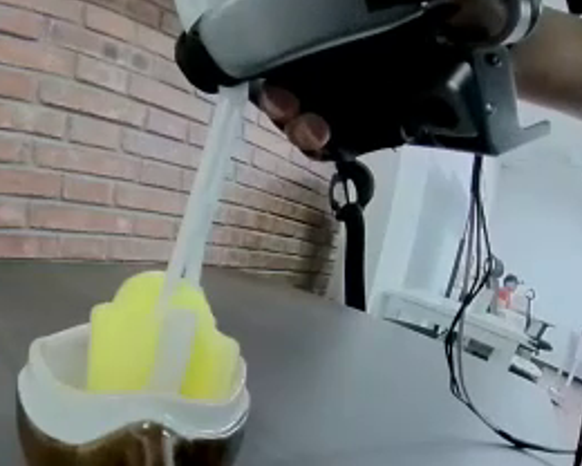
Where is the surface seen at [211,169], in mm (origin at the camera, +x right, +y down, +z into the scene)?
(-27, -24, 125)

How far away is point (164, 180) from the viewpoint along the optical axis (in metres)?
0.762

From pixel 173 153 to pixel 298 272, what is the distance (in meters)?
0.705

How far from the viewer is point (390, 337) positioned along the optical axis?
61.1 centimetres

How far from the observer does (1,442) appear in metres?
0.102

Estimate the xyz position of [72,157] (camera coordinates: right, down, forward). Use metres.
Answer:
(-0.395, -0.168, 0.568)

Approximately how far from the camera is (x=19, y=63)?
464 mm

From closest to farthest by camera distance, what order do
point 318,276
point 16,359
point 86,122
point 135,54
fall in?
point 16,359, point 86,122, point 135,54, point 318,276

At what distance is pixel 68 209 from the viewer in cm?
56.7

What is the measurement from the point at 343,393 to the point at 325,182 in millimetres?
1131

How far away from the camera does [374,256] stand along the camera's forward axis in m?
1.479

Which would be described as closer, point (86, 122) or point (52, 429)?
point (52, 429)

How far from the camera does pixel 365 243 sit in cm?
150.2

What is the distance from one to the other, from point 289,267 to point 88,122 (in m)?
0.849

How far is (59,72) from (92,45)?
9.4 cm

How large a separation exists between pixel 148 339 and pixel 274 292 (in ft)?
2.080

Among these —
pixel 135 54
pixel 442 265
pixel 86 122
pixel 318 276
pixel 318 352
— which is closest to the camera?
pixel 318 352

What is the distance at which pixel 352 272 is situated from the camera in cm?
108.1

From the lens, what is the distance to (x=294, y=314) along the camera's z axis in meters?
0.570

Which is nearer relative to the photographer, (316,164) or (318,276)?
(316,164)

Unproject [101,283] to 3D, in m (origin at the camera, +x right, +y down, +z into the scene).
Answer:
(-0.287, 0.069, 0.465)

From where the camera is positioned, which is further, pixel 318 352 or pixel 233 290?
pixel 233 290

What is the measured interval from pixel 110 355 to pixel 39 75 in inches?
25.07
